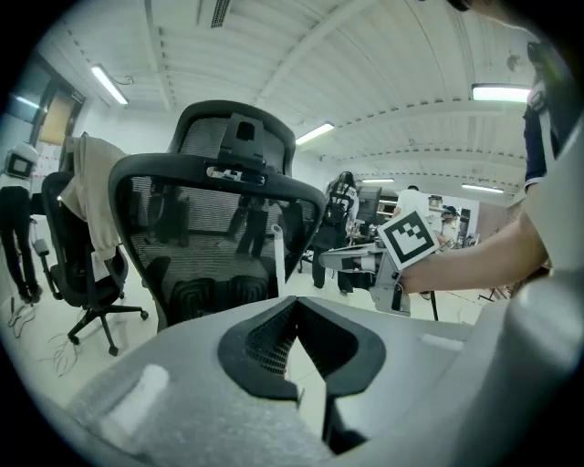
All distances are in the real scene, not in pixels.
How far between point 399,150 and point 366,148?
84.2cm

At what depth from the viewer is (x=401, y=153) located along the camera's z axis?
8.673 feet

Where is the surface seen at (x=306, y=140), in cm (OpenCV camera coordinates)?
(27.5, -194.9, 265.2)

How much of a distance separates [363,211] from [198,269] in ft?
9.048

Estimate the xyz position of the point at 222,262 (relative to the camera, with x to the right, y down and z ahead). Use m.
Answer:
(-0.180, 0.081, 0.323)

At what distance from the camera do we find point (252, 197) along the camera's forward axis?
290mm

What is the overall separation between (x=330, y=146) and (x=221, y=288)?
4.213 m

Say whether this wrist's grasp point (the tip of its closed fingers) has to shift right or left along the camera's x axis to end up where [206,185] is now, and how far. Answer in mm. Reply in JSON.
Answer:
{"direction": "left", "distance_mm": 154}

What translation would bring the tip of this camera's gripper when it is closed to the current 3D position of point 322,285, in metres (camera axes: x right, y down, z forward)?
(0.384, 0.680, 1.651)

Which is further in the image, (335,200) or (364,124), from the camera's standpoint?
(364,124)

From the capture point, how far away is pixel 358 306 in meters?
1.403

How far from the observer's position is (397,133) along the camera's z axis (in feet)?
6.722

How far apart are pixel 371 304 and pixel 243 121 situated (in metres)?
1.970

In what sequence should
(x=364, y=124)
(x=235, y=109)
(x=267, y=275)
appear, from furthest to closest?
(x=364, y=124) → (x=267, y=275) → (x=235, y=109)

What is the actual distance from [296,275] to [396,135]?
10.989 ft

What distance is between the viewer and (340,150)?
11.818 ft

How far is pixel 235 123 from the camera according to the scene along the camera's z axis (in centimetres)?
18.2

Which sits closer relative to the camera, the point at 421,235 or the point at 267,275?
the point at 421,235

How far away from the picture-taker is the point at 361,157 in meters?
3.626

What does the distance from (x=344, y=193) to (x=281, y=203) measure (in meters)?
1.422

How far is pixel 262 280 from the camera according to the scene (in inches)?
16.13

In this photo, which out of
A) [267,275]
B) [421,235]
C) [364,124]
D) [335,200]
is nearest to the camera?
[421,235]

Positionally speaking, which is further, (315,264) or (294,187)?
(315,264)

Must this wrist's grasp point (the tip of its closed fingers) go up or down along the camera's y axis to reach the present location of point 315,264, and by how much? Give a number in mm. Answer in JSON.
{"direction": "down", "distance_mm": 394}

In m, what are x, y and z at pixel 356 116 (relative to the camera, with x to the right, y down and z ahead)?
(1.164, -2.118, 1.990)

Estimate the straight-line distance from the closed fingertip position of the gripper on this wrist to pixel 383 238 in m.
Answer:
0.141

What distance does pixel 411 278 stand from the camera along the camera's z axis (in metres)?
0.168
